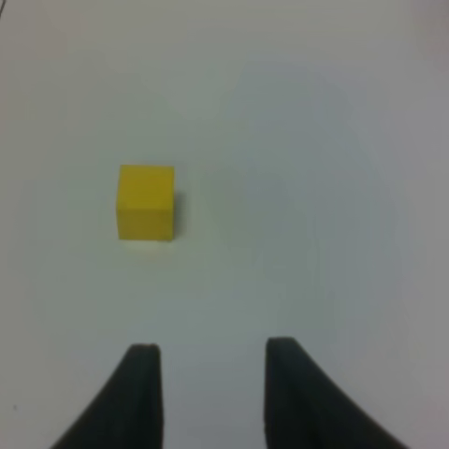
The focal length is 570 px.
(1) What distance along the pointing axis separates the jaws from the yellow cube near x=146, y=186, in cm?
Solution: 28.2 centimeters.
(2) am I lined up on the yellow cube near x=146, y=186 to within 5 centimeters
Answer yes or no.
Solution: No.
